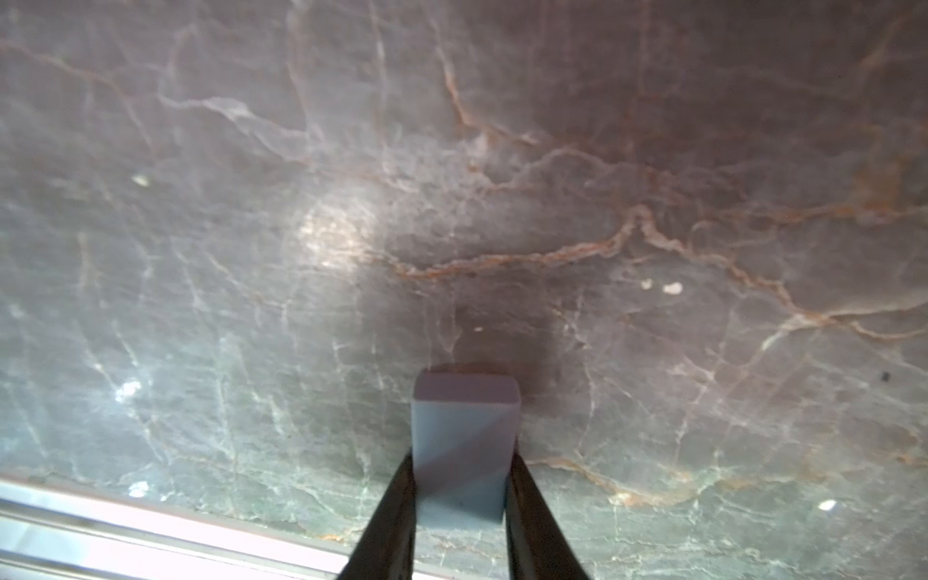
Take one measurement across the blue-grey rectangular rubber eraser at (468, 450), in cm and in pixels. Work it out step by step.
True size: about 2.5 cm
Edges: (412, 448), (513, 453)
Size in the image = sqrt((513 - 412)^2 + (453 - 448)^2) = 101 px
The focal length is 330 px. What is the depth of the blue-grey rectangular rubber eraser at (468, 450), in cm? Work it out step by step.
Depth = focal length * true size / size in the image = 330 * 2.5 / 101 = 8.2 cm
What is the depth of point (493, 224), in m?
0.066
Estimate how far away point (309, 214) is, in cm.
6.5
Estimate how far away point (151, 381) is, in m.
0.082
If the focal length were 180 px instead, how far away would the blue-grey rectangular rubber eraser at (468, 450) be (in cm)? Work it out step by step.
Depth = focal length * true size / size in the image = 180 * 2.5 / 101 = 4.5 cm
